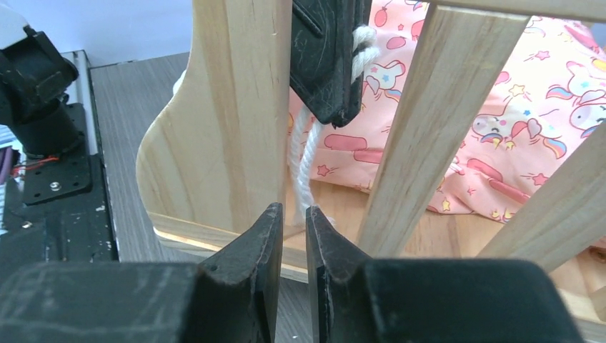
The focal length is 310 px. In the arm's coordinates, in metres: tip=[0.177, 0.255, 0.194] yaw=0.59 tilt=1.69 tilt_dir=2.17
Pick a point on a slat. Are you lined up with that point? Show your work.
Slat: at (558, 223)
Where the gripper would land if lowered vertically: (283, 342)
Offset right in the picture ≈ 0.116 m
Offset up in the picture ≈ -0.014 m, ignoring height (the point only appears above the landing spot because of the viewpoint)
Picture right, in the arm's axes = (cos(yaw), sin(yaw)) = (cos(0.59), sin(0.59)) = (0.831, 0.556)
Picture up, in the arm's axes = (-sin(yaw), cos(yaw)) = (-0.556, 0.831)
Move = offset right · picture right + offset up · picture up = 0.116 · (0.831, 0.556) + (-0.014) · (-0.556, 0.831) = (0.104, 0.053) m
New position = tip + move = (0.177, 0.255) + (0.104, 0.053) = (0.281, 0.308) m
Length of the move = √(0.104² + 0.053²) = 0.117 m
Lined up (within 0.02 m)? 0.117 ≥ 0.02, so no
